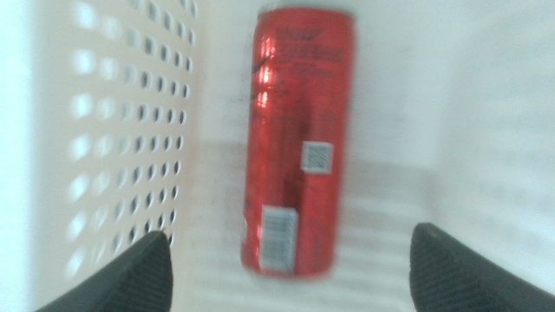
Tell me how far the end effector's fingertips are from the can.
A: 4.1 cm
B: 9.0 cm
B
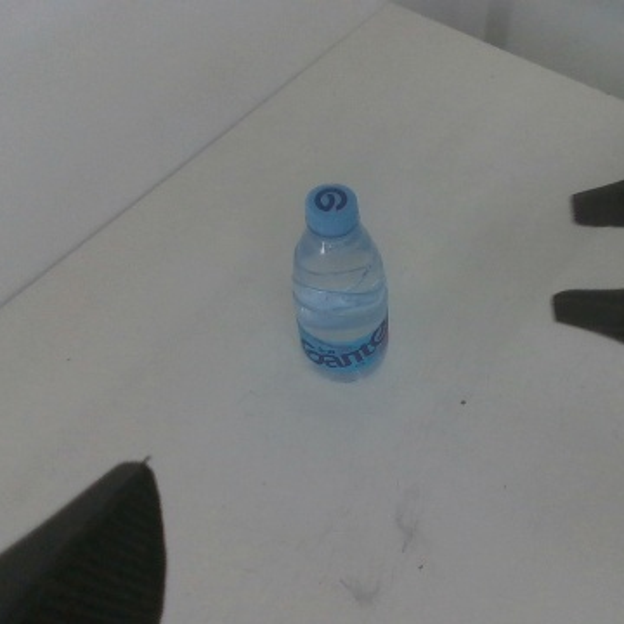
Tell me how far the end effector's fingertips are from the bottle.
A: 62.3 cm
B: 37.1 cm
B
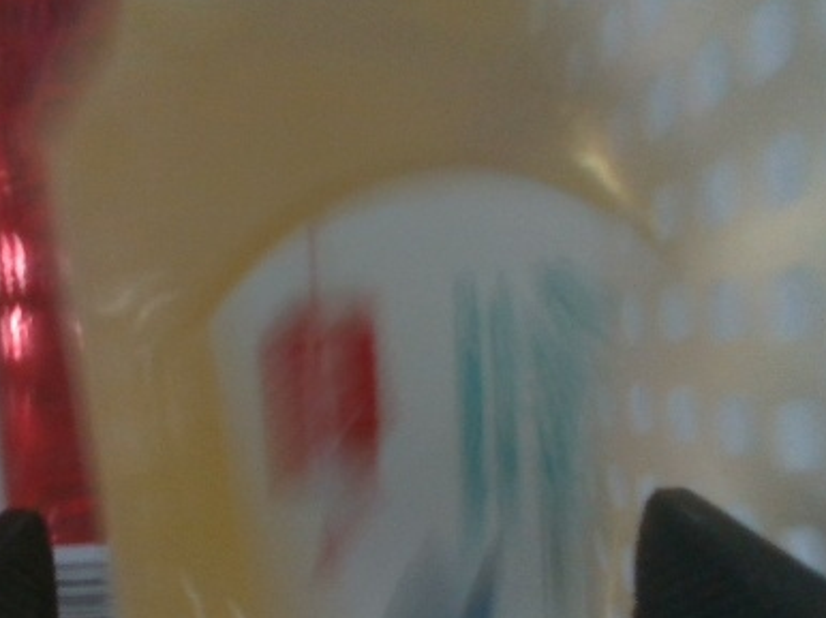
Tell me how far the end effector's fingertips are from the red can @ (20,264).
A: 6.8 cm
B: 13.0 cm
B
